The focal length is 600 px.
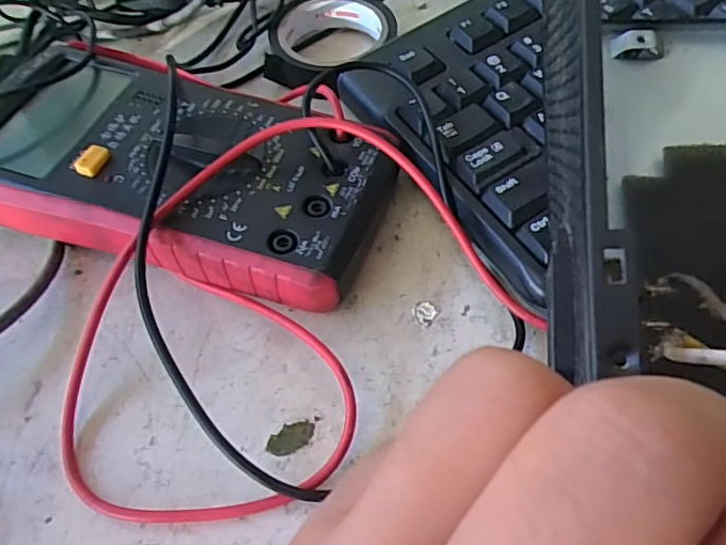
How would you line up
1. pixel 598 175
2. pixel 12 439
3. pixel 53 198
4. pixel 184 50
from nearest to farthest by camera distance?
pixel 598 175
pixel 12 439
pixel 53 198
pixel 184 50

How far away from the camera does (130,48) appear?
306mm

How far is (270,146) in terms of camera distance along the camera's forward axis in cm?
22.2

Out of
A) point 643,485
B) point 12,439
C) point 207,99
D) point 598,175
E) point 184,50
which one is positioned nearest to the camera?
point 643,485

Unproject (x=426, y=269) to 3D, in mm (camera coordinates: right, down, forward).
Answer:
(24, -1, 221)

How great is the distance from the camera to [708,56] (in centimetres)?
21.1

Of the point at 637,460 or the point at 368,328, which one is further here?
the point at 368,328

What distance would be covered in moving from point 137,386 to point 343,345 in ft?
0.226

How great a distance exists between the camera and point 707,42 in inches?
8.36

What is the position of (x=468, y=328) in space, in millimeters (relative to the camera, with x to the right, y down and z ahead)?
(36, 19, 206)

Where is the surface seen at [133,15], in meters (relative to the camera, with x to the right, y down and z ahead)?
(-0.117, -0.131, 0.306)

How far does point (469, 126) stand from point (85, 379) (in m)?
0.162

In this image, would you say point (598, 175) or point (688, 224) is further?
point (688, 224)

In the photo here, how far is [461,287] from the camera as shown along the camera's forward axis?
0.216 m

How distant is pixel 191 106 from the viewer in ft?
0.770

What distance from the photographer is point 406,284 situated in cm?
21.8

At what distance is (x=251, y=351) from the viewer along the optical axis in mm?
204

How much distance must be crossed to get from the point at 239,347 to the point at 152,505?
0.055m

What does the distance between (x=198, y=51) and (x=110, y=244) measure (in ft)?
0.466

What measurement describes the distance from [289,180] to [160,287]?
0.203 feet

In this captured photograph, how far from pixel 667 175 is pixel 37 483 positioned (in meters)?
0.219

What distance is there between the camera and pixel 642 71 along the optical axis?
8.29 inches

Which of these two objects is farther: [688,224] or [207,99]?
[207,99]
